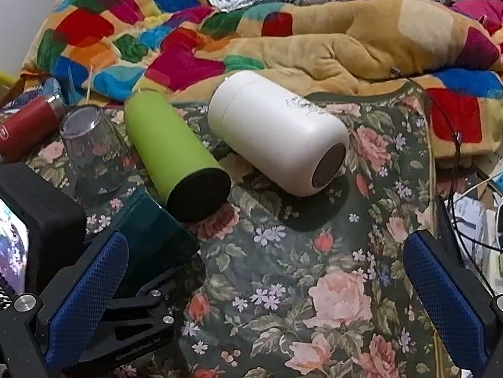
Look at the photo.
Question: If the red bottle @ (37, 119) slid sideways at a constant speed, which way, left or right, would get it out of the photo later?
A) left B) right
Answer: B) right

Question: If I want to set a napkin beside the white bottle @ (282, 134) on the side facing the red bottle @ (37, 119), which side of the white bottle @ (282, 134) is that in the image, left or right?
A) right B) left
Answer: B) left

